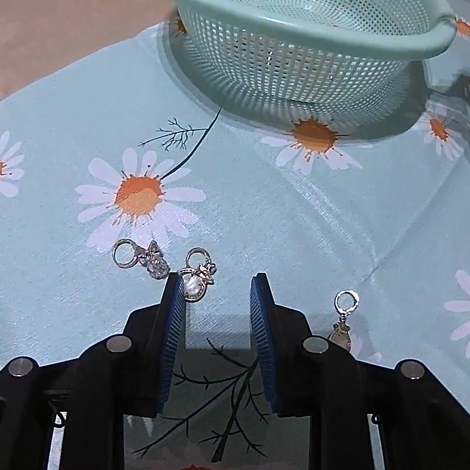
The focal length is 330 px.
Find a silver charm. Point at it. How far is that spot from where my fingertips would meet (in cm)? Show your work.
Where the fingertips would meet: pixel (214, 287), depth ≈ 13.1 cm
Silver charm: pixel (196, 278), depth ≈ 13.8 cm
Ahead = object depth − fingertip depth = 13.8 − 13.1 = 0.7 cm
Right of the fingertips ≈ -0.8 cm
Down from the fingertips ≈ -0.2 cm
Total distance = √(ahead² + right² + down²) = √(0.7² + (-0.8)² + (-0.2)²) = 1.1 cm
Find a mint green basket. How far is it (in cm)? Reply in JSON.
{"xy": [293, 8], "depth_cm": 24.9}
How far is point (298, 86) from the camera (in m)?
0.173
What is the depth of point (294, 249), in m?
0.147
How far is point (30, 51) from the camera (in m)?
0.220
